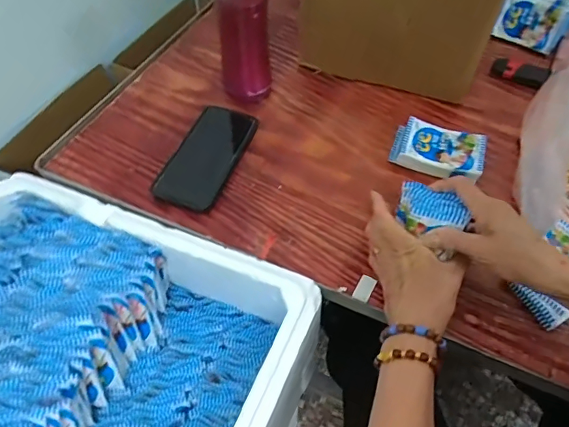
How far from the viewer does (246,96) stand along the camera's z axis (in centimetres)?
65.3

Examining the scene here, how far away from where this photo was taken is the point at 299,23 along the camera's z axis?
0.751 metres

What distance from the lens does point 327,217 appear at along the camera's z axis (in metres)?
0.549

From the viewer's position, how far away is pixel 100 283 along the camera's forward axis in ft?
1.655

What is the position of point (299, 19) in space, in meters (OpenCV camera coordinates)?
(0.025, -0.321, 0.749)

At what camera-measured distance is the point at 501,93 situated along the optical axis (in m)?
0.670

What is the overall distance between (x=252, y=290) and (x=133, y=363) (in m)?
0.173

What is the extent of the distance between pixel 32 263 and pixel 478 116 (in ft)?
1.999

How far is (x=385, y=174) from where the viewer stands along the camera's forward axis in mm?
588

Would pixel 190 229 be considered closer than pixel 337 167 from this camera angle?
Yes

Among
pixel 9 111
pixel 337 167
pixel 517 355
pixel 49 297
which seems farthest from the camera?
pixel 9 111

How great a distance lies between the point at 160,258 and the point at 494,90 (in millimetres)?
540

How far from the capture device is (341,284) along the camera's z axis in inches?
19.59

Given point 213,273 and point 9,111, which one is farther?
point 9,111

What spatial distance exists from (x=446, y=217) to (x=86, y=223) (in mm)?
404

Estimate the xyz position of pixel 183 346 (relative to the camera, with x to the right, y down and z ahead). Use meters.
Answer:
(-0.121, 0.160, 0.553)

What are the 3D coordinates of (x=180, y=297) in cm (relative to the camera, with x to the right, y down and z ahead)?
(-13.1, 10.6, 58.2)

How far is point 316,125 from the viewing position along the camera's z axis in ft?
2.105

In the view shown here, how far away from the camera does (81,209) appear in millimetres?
545

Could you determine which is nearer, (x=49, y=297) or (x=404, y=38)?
(x=49, y=297)

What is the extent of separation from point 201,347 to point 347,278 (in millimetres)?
197

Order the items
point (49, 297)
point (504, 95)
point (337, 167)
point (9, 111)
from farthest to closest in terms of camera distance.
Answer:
point (9, 111)
point (504, 95)
point (337, 167)
point (49, 297)

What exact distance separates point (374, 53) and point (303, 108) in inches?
6.36
